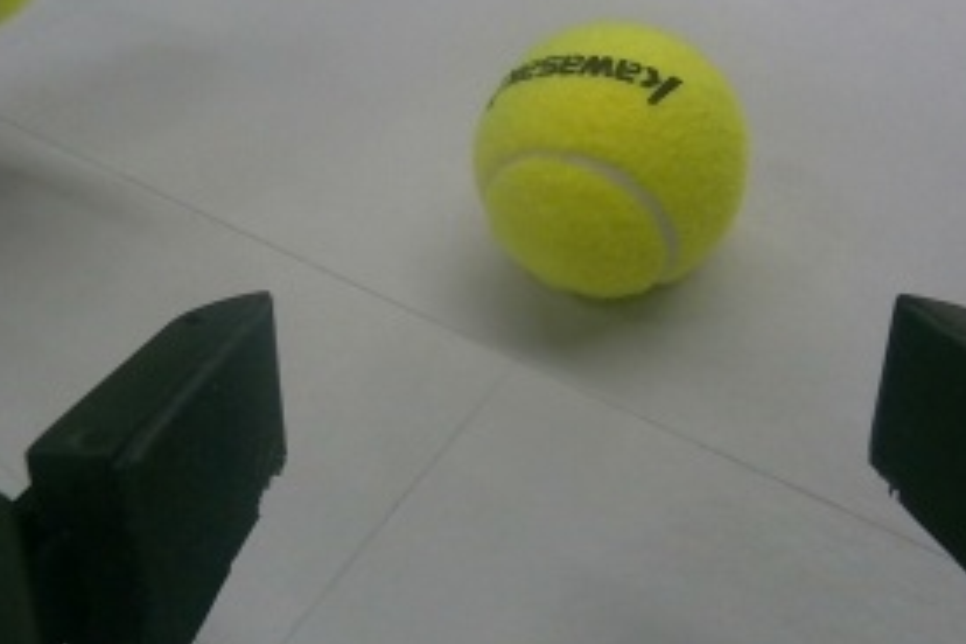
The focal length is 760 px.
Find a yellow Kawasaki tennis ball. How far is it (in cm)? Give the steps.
Location: (614, 124)
Opposite edges: (610, 26), (610, 295)
Span in the image = 295 − 26 = 269 px
Physical span ≈ 6.1 cm
Distance = focal length × physical span / span in the image = 760 × 6.1 / 269 = 17.2 cm
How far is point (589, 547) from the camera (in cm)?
15.6
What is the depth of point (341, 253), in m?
0.229
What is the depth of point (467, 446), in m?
0.177
